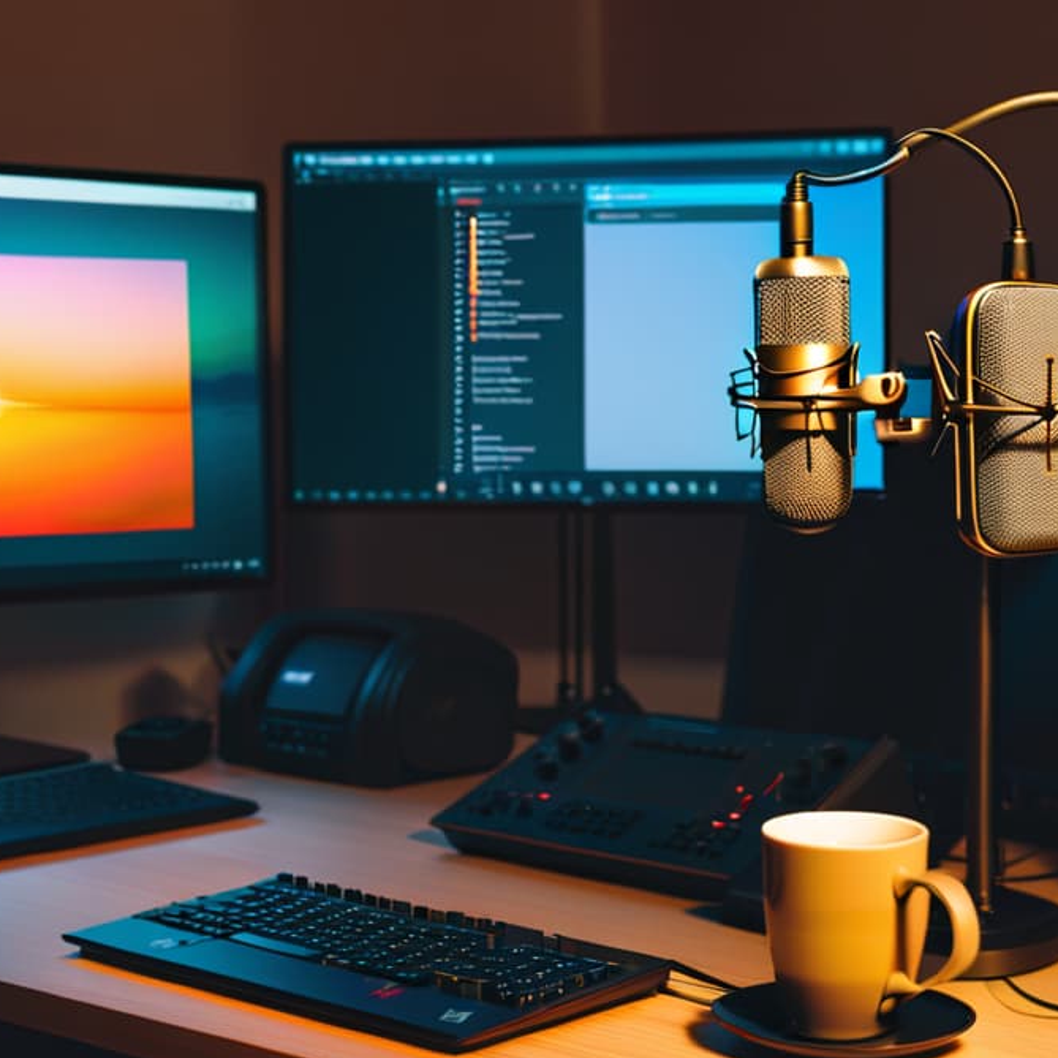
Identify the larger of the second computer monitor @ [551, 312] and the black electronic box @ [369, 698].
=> The second computer monitor
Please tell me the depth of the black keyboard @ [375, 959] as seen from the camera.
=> ~1.57 metres
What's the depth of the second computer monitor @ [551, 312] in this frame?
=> ~2.18 metres
